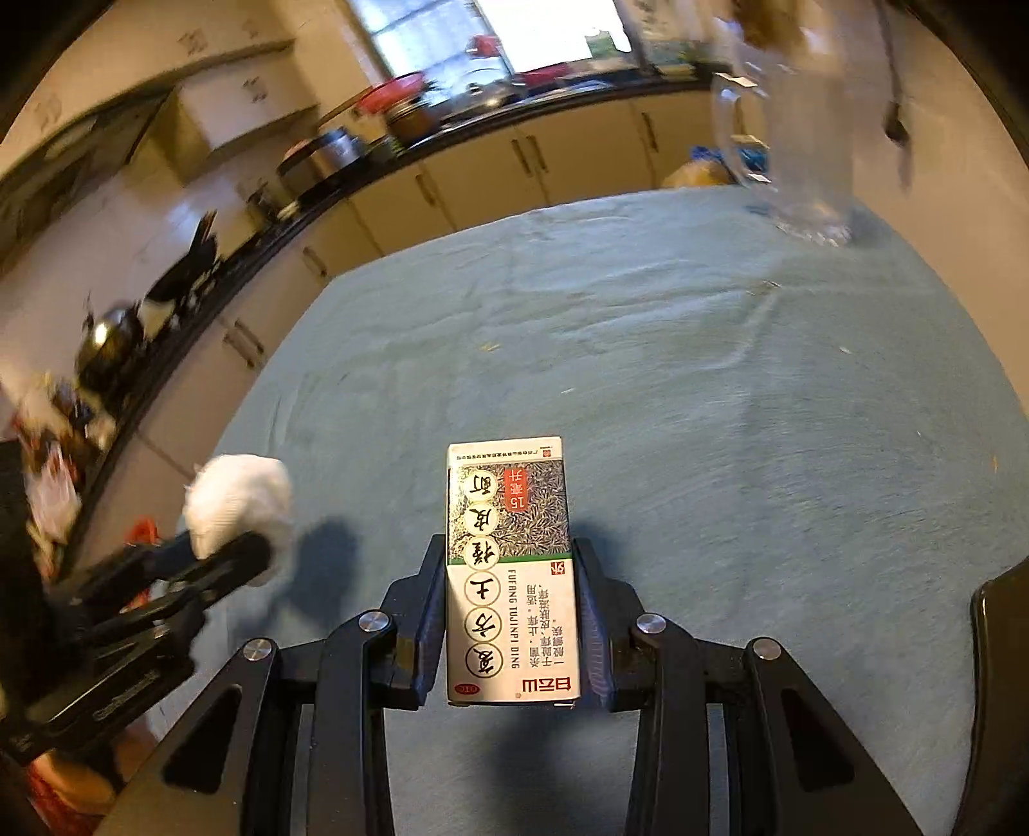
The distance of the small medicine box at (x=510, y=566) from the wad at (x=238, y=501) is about 120 mm.
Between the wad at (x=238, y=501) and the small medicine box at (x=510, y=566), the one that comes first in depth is the small medicine box.
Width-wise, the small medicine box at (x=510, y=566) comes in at 34 mm.
